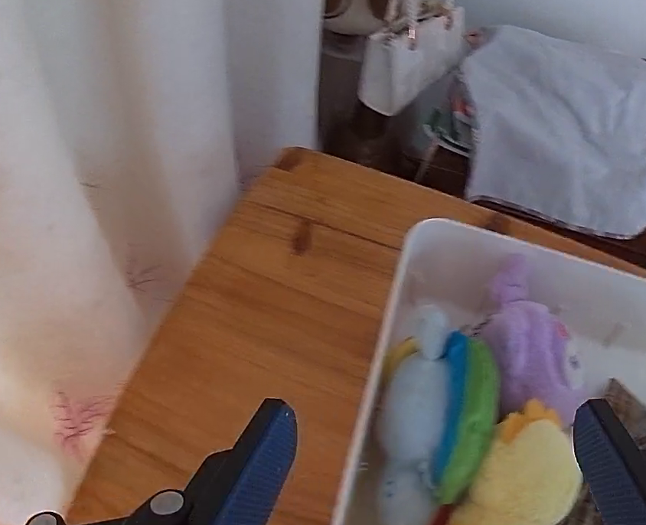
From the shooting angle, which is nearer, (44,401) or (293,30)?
(44,401)

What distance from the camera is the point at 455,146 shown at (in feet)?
2.351

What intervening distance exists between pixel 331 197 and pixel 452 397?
0.815ft

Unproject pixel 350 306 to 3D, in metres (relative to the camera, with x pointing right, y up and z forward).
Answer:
(0.020, -0.033, 0.356)

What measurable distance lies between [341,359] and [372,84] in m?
0.516

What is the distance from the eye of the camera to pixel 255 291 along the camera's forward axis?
1.183 feet

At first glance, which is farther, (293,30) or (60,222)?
(293,30)

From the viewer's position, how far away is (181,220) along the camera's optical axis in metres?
0.398

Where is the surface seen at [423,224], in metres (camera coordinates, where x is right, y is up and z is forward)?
(0.063, 0.024, 0.293)

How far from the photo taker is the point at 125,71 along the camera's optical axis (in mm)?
285

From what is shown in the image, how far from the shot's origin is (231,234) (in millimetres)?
393

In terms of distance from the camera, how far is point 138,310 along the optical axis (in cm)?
35.3

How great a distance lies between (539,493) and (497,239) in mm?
163

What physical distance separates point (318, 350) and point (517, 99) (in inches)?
21.45

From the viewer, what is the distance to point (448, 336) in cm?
23.9

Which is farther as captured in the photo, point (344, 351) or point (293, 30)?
point (293, 30)

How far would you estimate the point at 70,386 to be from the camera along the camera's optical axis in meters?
0.337

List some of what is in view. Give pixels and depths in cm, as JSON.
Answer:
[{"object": "yellow plush", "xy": [510, 519], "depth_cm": 18.6}]
